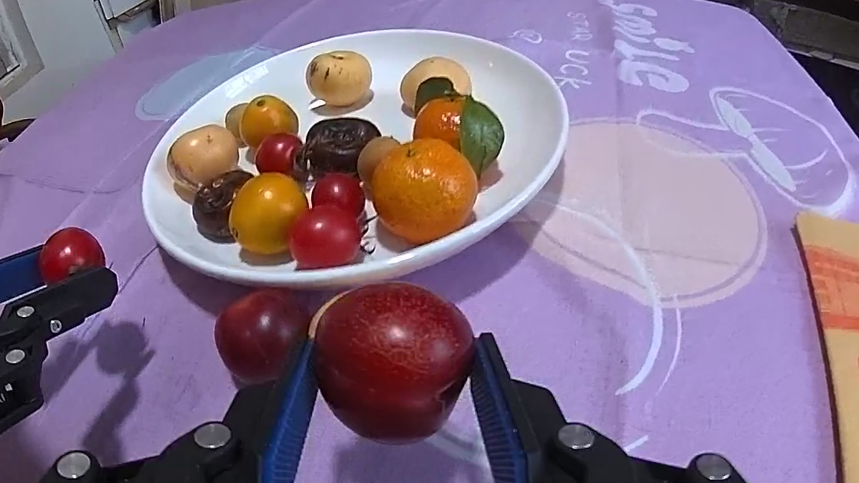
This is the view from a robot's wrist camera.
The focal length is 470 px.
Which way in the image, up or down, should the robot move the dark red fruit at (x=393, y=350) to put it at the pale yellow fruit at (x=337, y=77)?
Up.
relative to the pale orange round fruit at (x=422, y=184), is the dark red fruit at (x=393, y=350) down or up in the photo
Down.
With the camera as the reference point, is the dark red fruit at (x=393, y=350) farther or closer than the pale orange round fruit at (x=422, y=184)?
Closer.
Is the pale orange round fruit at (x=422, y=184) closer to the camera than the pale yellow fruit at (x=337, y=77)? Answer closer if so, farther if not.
Closer.
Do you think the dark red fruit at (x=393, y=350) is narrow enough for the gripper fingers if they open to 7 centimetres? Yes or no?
Yes.
